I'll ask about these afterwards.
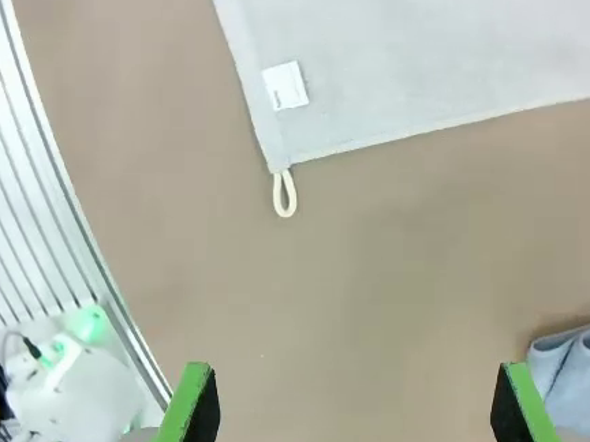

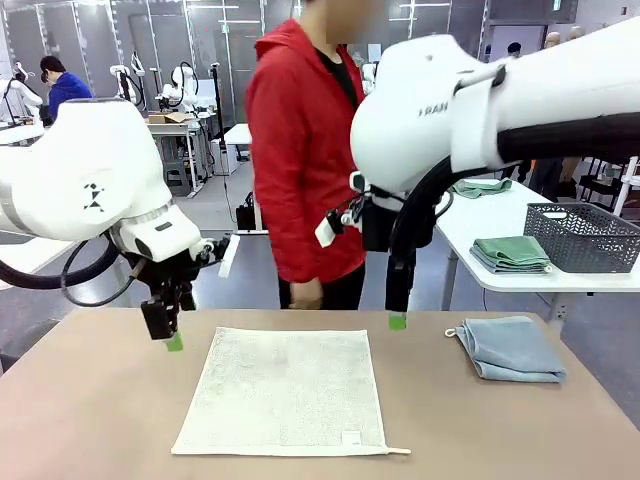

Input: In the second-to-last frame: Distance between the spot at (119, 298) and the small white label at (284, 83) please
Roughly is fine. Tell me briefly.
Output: It's about 15 inches.
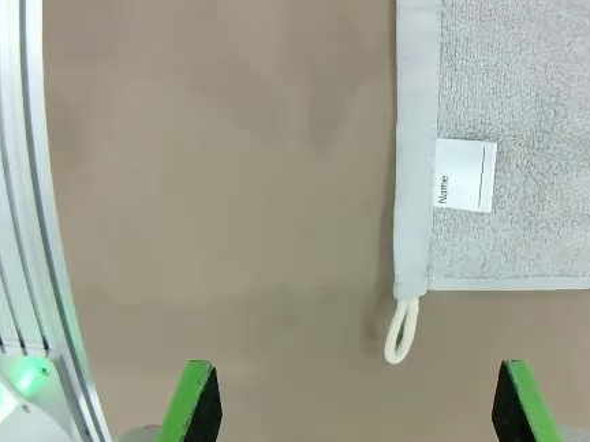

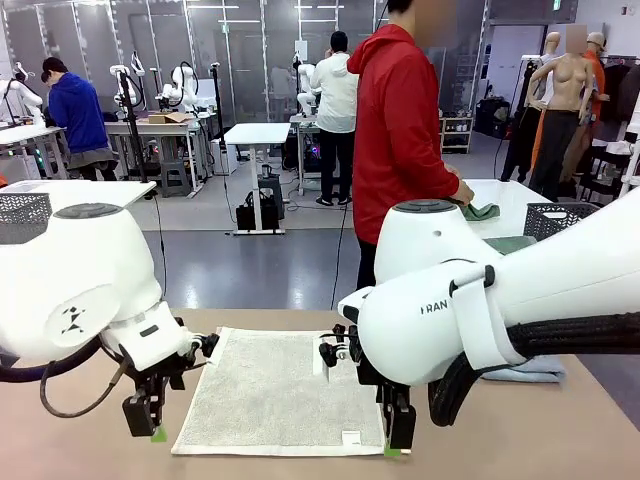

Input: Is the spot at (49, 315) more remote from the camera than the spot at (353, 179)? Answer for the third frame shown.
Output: yes
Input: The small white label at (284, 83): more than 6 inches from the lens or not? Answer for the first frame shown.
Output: yes
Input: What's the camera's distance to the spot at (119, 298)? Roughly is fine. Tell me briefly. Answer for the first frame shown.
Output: About 23 inches from the camera.
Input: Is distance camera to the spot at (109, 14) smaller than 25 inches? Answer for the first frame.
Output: yes
